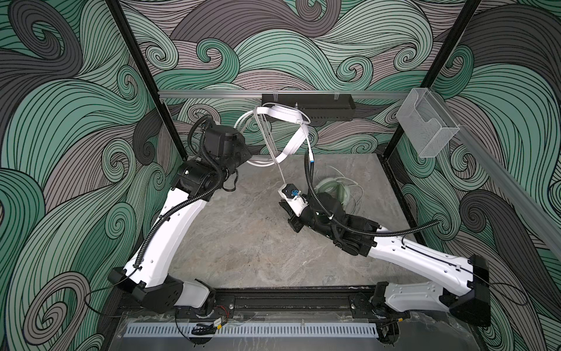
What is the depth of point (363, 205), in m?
1.030
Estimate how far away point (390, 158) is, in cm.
127.3
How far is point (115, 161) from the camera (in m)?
0.751
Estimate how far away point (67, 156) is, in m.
0.575
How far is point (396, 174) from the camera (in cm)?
121.5
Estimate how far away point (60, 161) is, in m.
0.555
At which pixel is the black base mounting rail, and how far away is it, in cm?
(280, 303), 76.3 cm
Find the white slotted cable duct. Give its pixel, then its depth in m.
(358, 329), 0.709 m
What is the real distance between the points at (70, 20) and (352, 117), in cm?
99.3
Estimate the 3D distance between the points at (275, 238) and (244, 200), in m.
0.249
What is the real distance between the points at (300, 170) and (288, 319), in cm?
69.8
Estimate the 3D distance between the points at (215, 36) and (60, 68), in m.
0.492
